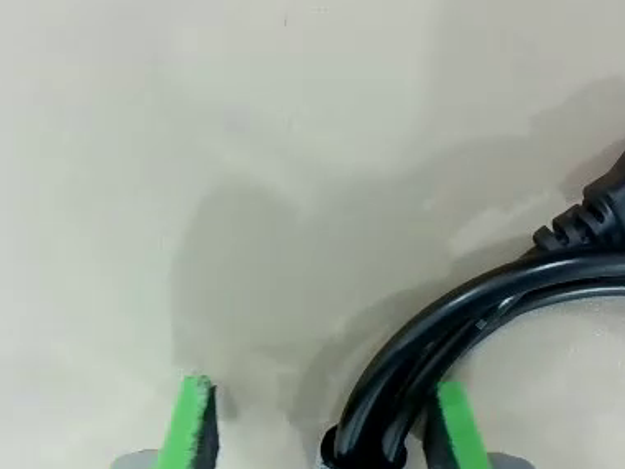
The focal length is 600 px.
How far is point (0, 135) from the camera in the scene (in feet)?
0.466

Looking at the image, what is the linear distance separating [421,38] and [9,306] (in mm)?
133

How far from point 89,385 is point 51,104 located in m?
0.080

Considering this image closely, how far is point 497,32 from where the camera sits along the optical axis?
0.124 meters

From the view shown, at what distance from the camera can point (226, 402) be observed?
15.7 centimetres

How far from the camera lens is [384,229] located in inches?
5.49

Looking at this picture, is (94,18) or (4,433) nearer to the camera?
(94,18)

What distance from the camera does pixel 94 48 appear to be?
0.134m

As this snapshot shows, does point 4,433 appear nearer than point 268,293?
No

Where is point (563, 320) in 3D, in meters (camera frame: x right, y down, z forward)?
(0.064, 0.021, 0.141)

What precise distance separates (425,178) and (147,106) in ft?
0.222

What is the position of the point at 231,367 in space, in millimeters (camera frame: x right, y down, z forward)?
(-21, 35, 154)

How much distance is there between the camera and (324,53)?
130 millimetres

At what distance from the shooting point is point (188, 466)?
0.356 feet

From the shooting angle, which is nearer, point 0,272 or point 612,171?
point 612,171

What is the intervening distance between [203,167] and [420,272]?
58 mm

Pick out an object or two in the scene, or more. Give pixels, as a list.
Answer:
- cable [548,287]

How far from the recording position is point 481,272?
0.458 ft
